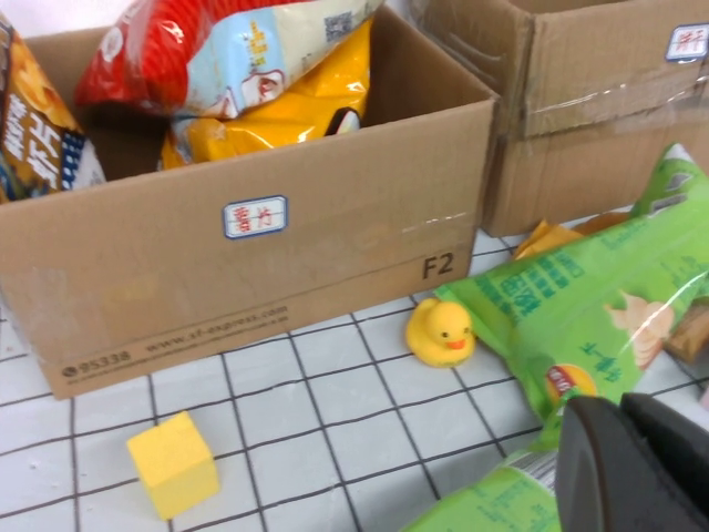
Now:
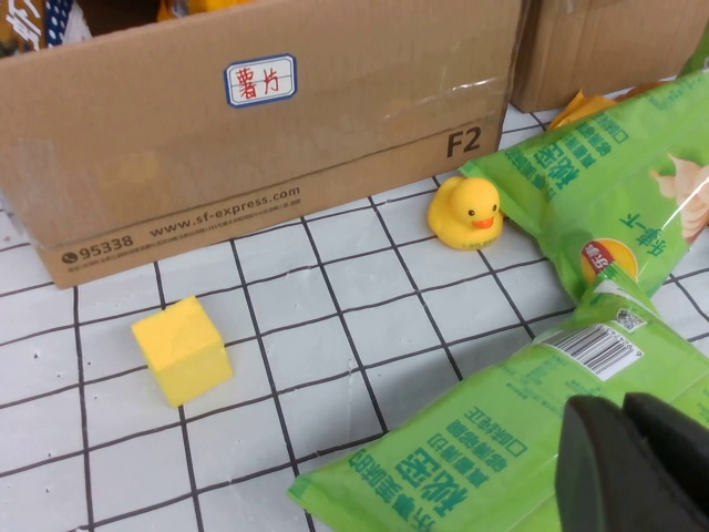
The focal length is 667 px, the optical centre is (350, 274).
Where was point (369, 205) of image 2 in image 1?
[351, 322]
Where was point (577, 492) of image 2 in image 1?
on the gripper
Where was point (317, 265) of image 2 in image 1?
[302, 379]
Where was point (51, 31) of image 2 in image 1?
[66, 169]
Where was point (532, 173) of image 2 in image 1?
[499, 300]
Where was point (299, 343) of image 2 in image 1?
[283, 457]
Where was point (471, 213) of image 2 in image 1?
[444, 335]
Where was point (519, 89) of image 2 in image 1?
[487, 218]
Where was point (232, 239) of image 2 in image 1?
[222, 353]
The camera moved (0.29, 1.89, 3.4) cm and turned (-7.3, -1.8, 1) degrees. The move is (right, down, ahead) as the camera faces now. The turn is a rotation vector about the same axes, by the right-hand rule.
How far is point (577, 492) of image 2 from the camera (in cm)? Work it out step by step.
In image 1: it moves with the camera, so can't triangulate
Depth: about 10.2 cm
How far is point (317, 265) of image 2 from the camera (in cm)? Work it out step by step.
In image 1: (302, 379)
Lens distortion: small
Corrected for the turn = (302, 379) rotated by (7.3, 1.8, -1) degrees = (325, 294)
Parallax in y = 294 - 265 = 29 px
Pixels from centre = 294 - 274 = 20 px
Depth = (focal length * move down - pixels from centre * move ahead) / parallax = (667 * 1.89 - 20 * 3.4) / 29 = (1260.63 - 68) / 29 = 1192.63 / 29 = 41.1 cm
